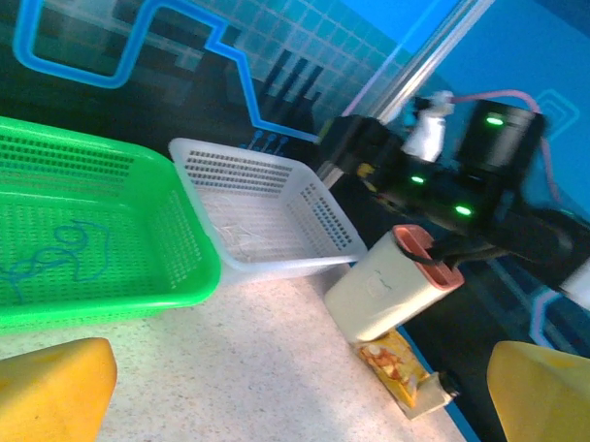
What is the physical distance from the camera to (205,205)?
69.3 cm

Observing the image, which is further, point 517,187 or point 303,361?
point 303,361

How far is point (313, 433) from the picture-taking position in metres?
0.512

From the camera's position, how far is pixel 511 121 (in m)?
0.319

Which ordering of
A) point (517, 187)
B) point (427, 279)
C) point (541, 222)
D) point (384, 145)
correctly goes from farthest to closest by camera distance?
point (427, 279)
point (384, 145)
point (517, 187)
point (541, 222)

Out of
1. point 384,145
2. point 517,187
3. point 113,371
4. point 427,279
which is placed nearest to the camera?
point 113,371

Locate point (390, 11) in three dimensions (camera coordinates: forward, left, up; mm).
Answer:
(673, -171, 376)

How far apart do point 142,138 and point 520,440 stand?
64.4 cm

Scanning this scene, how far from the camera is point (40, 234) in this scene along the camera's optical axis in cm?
46.8

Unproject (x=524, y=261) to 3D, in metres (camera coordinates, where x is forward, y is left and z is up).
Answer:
(0.328, -0.201, -0.035)

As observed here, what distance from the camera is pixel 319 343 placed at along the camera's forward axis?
2.091 ft

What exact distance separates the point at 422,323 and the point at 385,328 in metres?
0.198

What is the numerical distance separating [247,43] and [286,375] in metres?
0.507

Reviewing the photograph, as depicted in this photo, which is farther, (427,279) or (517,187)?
(427,279)

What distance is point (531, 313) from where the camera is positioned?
67.4 cm

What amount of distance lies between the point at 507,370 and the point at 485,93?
0.772m

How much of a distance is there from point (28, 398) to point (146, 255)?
0.504 m

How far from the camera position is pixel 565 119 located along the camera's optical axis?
0.643 metres

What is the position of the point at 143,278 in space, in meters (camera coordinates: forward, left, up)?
(0.514, 0.207, -0.079)

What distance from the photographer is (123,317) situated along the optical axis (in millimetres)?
444

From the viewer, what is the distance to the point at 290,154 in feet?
2.817

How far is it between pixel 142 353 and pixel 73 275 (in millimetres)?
127

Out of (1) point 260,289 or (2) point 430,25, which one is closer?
(1) point 260,289
